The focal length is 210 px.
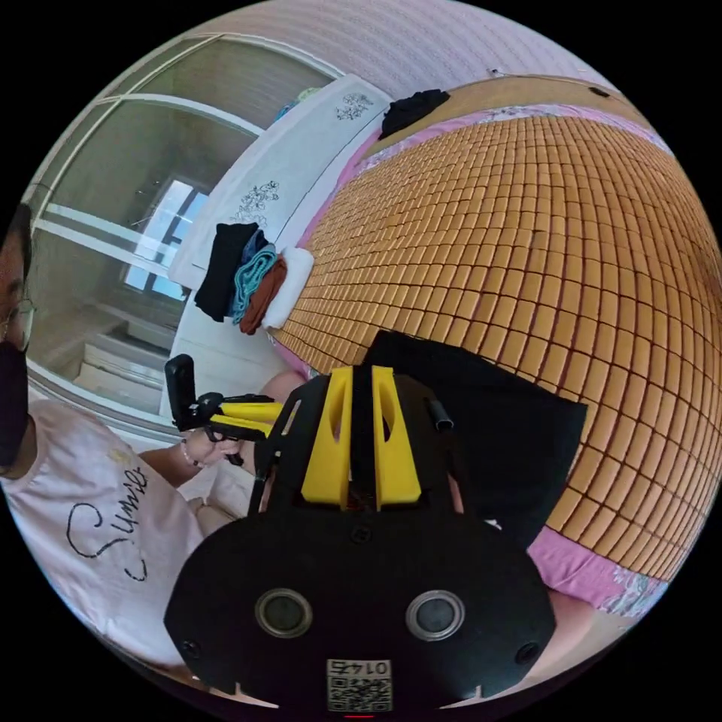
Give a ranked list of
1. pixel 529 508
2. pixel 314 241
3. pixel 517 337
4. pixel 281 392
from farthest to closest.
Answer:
1. pixel 314 241
2. pixel 281 392
3. pixel 517 337
4. pixel 529 508

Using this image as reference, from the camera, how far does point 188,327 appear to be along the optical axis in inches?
42.59

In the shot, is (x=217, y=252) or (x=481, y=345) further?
(x=217, y=252)

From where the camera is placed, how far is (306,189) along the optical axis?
104.3 cm

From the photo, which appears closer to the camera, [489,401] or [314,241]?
[489,401]

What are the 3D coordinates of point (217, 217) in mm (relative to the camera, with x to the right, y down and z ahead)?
(-850, -874, 874)

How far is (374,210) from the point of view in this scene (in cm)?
60.5

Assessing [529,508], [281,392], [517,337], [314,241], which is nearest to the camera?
[529,508]

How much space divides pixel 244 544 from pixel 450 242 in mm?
466

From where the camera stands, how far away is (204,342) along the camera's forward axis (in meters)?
1.182

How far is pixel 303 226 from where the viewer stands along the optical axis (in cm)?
114.1

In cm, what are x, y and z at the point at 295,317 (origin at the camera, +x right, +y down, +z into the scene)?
(-25.6, -19.2, 76.5)

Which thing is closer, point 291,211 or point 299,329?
point 299,329

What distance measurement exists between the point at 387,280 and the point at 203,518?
640 mm

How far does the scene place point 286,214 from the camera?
1.062 m

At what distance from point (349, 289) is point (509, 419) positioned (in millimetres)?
476

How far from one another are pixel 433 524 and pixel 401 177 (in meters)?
0.884

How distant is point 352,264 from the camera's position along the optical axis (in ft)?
1.892

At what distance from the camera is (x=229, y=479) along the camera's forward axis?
40.9 centimetres

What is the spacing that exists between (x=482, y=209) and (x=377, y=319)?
320 mm

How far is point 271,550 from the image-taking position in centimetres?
3.9

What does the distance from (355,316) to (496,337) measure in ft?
1.036

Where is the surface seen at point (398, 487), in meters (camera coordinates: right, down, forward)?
(0.011, 0.038, 0.061)
